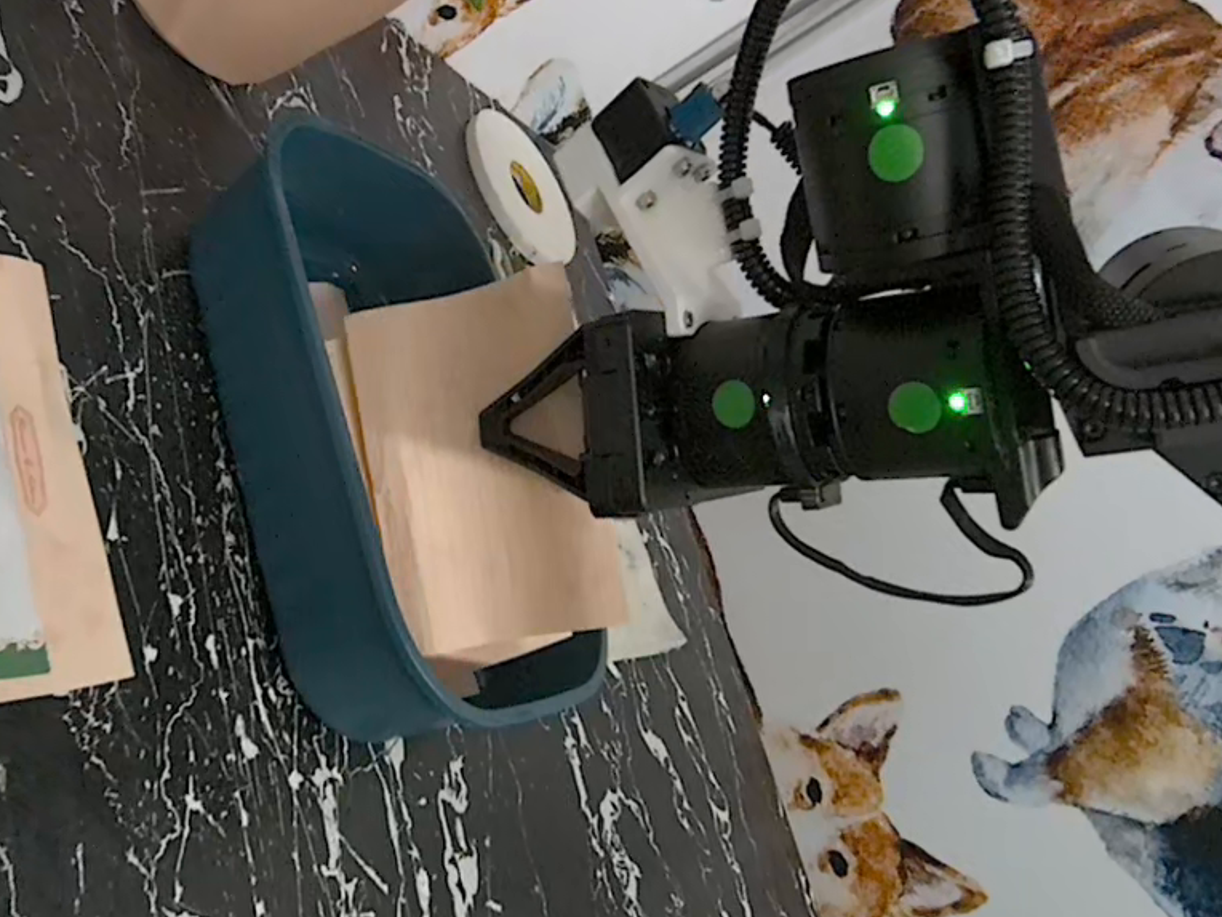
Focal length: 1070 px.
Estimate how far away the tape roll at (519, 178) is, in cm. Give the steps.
Actual size ≈ 11.7 cm
Edges: (481, 110), (557, 262)
Size in pixels = sqrt((557 - 481)^2 + (262 - 110)^2) = 170 px
Distance = focal length * actual size / size in pixels = 1070 * 11.7 / 170 = 73.6 cm
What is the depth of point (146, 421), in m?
0.388
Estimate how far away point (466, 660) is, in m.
0.459
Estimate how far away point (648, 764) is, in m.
0.608
